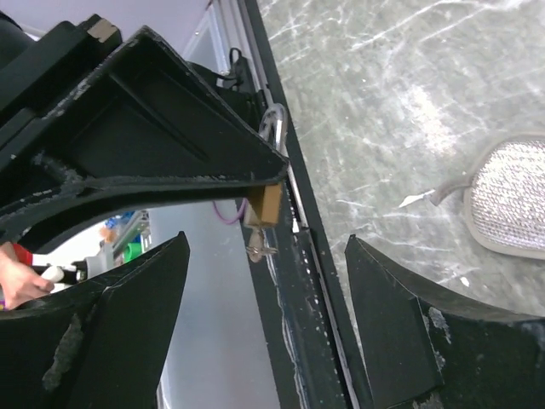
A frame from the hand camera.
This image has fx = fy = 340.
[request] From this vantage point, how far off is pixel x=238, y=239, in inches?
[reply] About 21.4 in.
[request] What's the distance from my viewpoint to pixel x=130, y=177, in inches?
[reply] It's about 4.9 in away.
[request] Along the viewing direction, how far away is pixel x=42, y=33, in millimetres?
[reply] Depth: 607 mm.
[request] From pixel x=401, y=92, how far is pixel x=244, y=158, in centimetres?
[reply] About 25.8 cm, straight-line.
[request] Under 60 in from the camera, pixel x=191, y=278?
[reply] yes
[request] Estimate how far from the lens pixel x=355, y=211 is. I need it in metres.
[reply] Estimated at 0.376 m.
